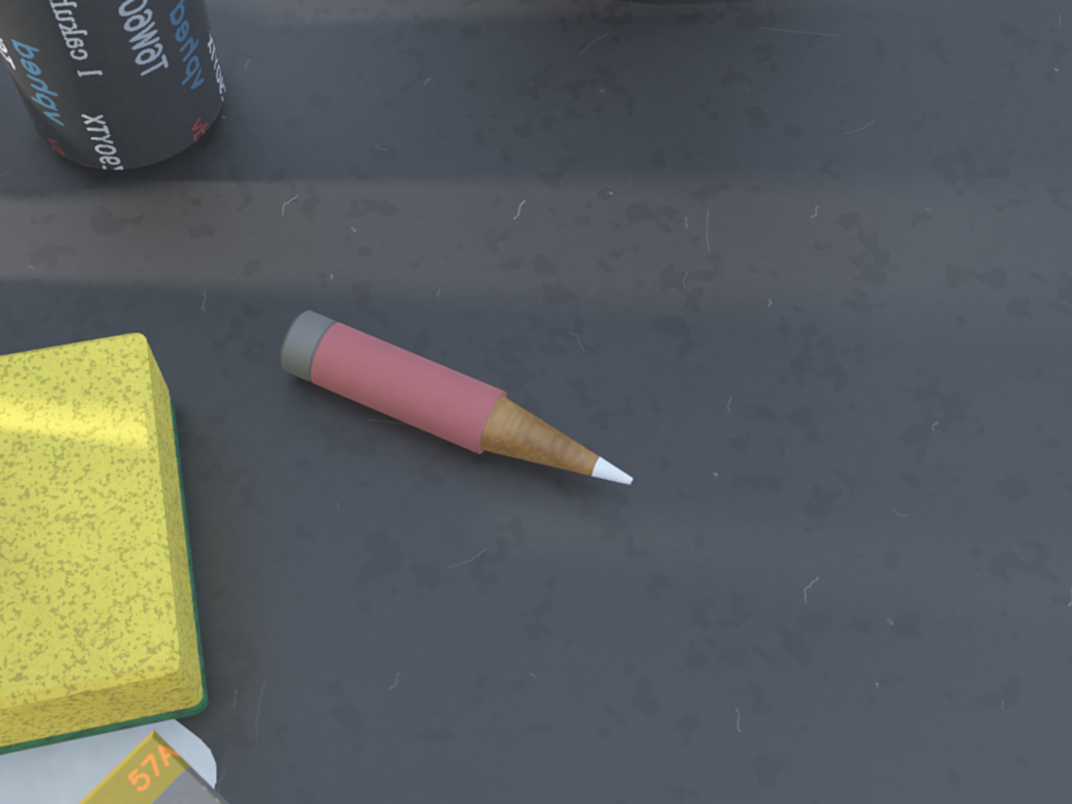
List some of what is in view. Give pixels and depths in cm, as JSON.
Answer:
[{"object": "marker", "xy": [429, 396], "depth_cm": 36.7}]

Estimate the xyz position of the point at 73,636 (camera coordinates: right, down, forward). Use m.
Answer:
(-0.106, 0.054, 0.313)

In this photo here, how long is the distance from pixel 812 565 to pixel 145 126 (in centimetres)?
23.0

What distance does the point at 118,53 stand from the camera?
1.222 feet

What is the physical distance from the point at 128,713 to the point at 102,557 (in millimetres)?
39

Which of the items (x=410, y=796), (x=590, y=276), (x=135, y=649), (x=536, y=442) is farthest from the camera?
(x=590, y=276)

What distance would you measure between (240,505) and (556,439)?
8.8 centimetres

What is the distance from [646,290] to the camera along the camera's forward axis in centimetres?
40.6

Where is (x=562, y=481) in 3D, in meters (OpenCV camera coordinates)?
(0.007, 0.022, 0.376)

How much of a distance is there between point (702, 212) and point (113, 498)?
0.197 m

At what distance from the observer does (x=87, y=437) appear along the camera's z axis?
1.103ft

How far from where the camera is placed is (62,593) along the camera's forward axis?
1.041ft

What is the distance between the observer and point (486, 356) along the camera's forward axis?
39.4 centimetres

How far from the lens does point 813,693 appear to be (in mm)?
350

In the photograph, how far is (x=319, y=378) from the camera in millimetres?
376

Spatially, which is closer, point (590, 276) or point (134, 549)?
point (134, 549)

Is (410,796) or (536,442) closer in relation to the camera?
(410,796)

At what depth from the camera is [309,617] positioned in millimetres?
356
